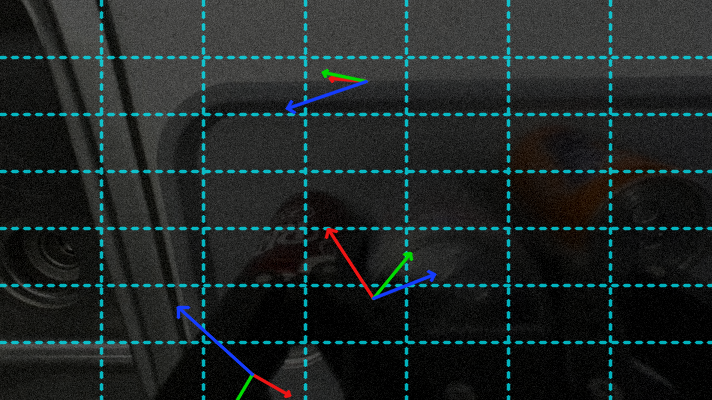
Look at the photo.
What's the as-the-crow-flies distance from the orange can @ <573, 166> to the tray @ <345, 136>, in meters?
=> 0.134
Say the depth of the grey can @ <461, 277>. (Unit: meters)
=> 0.118
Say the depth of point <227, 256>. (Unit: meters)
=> 0.299
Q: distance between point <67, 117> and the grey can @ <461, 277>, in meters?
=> 0.275
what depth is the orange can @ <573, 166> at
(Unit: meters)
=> 0.197
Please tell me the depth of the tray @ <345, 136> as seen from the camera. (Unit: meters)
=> 0.264
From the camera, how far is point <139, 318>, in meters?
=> 0.320
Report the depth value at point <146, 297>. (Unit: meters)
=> 0.311
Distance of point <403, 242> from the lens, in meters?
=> 0.121
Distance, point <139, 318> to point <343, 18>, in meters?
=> 0.271
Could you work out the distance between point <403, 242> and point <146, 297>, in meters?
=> 0.266
